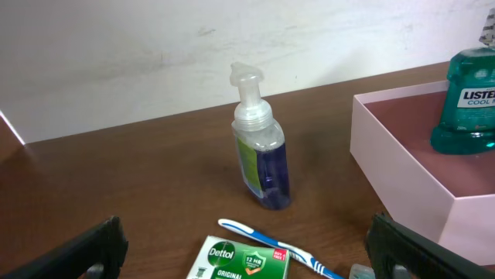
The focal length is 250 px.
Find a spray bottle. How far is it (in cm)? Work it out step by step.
Position in the image: (260, 139)
Edges: (235, 140), (282, 131)
Size in the image = sqrt((282 - 235)^2 + (140 - 131)^2) = 48 px
Physical size ≈ 5.1 cm
Distance from the camera = focal length * physical size / size in the image = 250 * 5.1 / 48 = 26.6 cm
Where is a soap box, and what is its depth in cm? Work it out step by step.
Position in the image: (229, 260)
Edges: (197, 257), (288, 257)
Size in the image = 288 - 197 = 91 px
Physical size ≈ 8.8 cm
Distance from the camera = focal length * physical size / size in the image = 250 * 8.8 / 91 = 24.2 cm
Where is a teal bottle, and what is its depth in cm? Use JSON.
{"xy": [462, 135], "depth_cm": 32.2}
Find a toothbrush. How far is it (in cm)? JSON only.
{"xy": [230, 225], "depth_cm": 29.6}
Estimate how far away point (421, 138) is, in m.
0.370
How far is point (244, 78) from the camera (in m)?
0.245
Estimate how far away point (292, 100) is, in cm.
58.3
